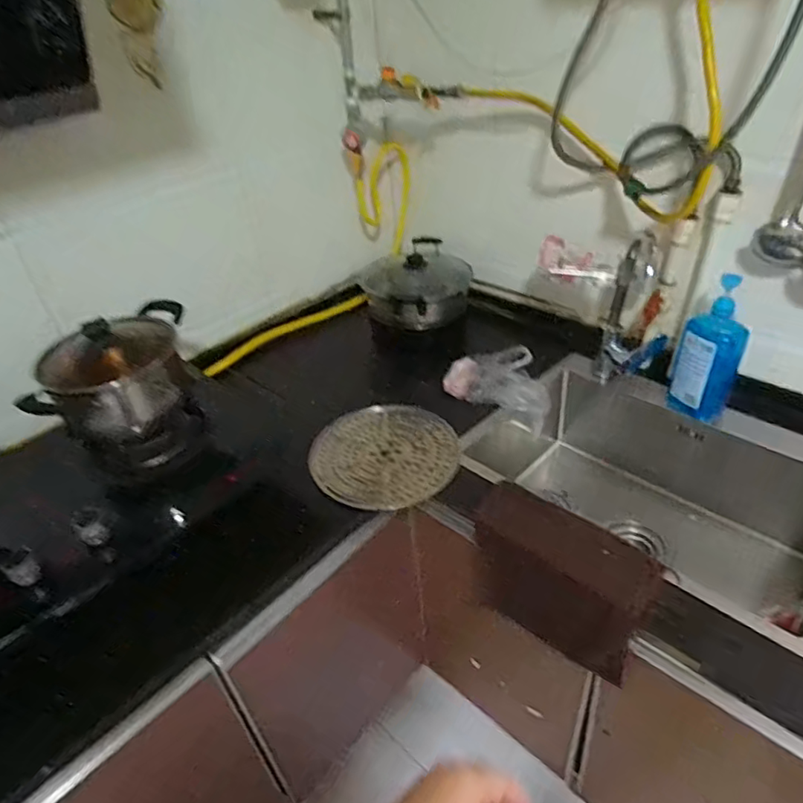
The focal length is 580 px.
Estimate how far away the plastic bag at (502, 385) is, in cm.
115.2
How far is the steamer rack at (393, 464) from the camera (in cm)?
106.6
